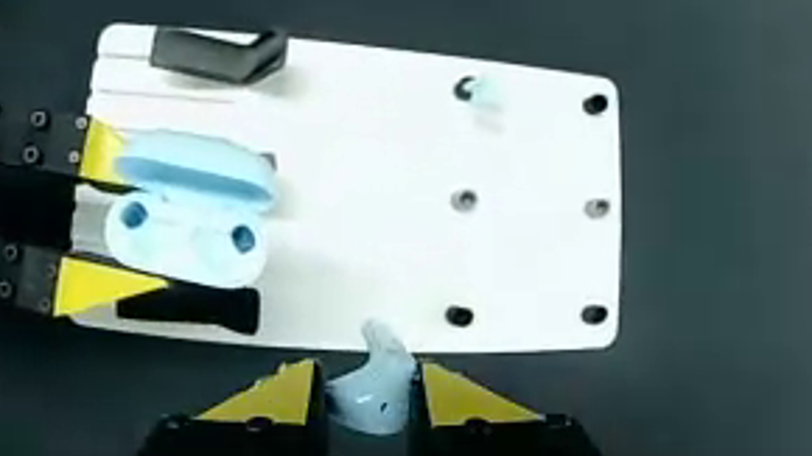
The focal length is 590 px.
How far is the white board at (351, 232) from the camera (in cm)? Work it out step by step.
Physical span ≈ 15.6 cm
Opposite edges: (341, 348), (367, 49)
Span in pixels = sqrt((367 - 341)^2 + (348 - 49)^2) = 300 px
Distance = focal length * physical span / span in pixels = 590 * 15.6 / 300 = 30.7 cm
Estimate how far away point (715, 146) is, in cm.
35.1
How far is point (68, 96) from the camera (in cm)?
29.1
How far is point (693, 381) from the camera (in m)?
0.316
